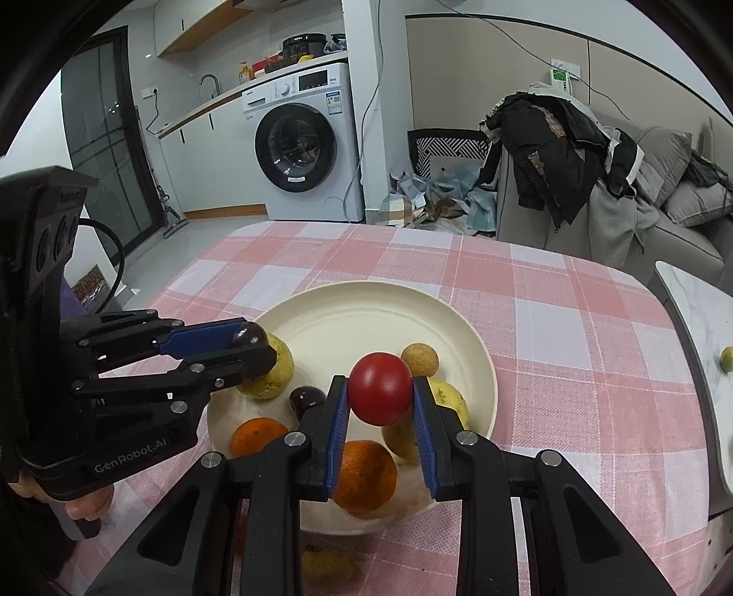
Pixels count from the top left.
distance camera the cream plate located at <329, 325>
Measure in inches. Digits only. 9.1
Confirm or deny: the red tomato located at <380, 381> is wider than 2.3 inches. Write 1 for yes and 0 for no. 0
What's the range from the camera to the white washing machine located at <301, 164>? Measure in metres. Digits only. 1.218
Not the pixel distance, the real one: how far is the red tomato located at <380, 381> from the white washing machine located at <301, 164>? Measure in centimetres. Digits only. 141.8
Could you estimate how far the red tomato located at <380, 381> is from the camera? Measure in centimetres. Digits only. 10.4
